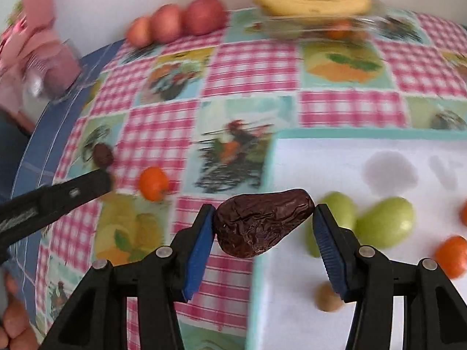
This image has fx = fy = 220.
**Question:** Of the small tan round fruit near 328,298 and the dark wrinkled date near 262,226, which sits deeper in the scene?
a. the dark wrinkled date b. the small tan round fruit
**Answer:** b.

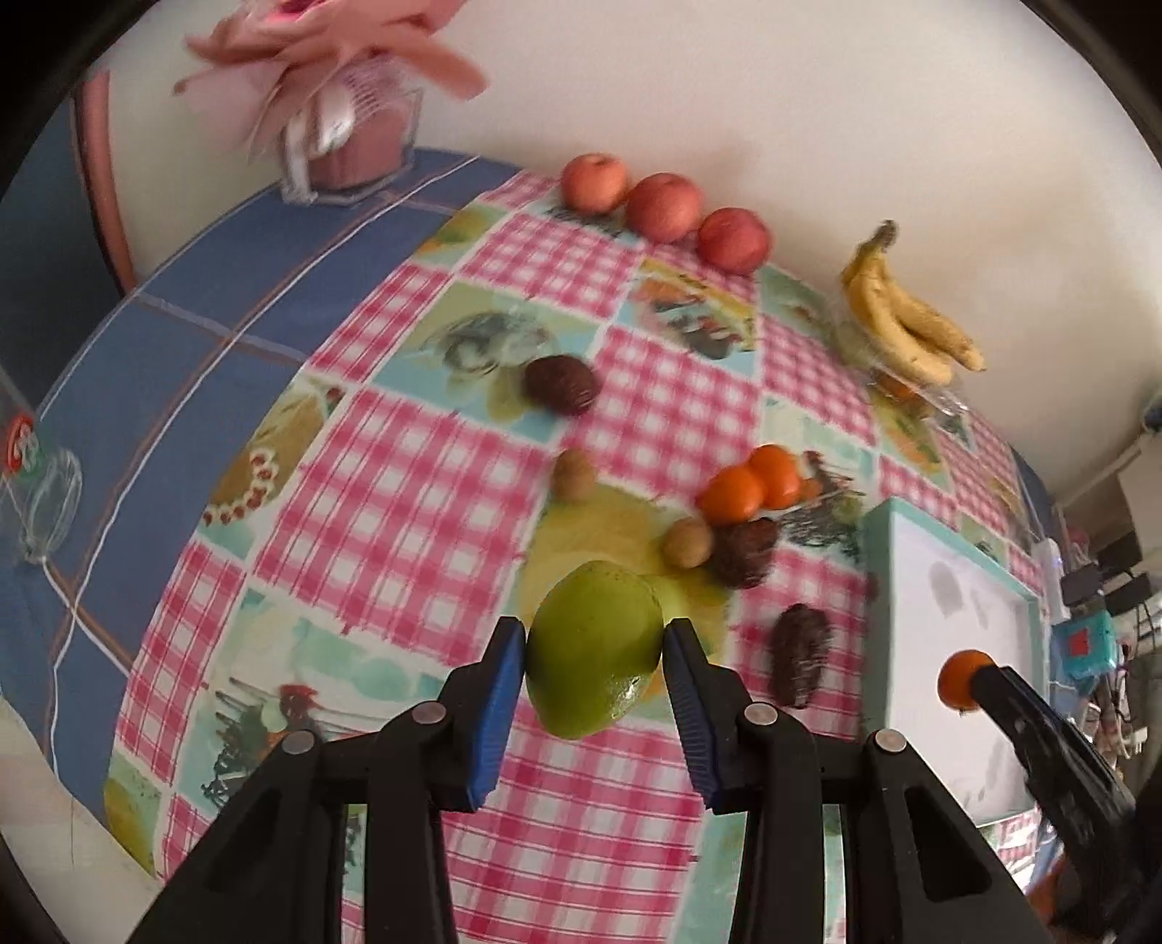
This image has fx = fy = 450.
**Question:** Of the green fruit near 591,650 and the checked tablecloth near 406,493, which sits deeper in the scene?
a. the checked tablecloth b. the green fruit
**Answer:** a.

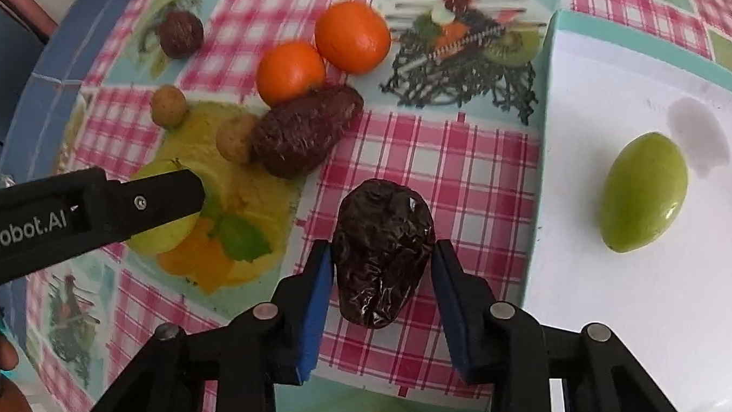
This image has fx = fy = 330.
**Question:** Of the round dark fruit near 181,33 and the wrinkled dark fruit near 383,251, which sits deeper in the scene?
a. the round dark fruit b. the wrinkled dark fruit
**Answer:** a.

